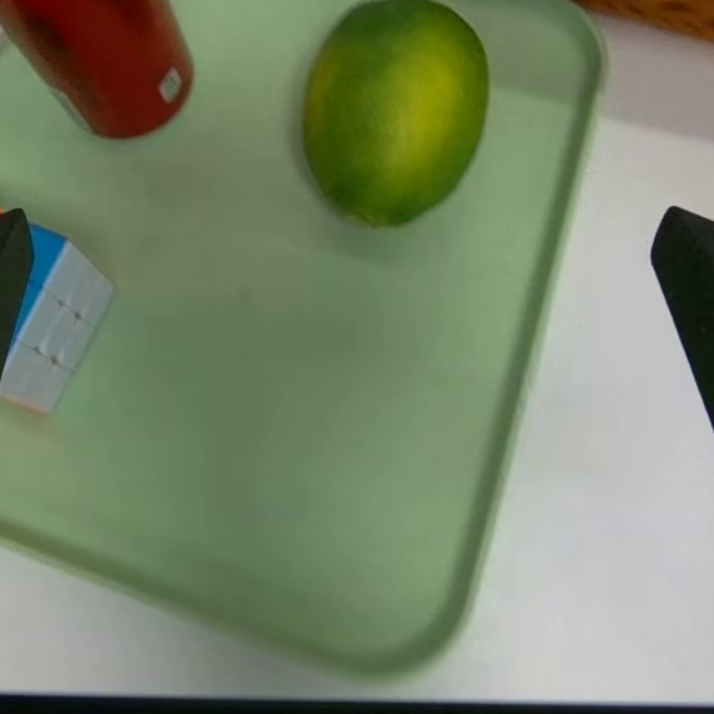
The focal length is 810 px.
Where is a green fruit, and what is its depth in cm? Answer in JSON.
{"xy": [398, 81], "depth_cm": 26.5}
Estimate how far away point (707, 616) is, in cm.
26.5
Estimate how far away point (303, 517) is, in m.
0.286
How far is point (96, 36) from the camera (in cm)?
26.4
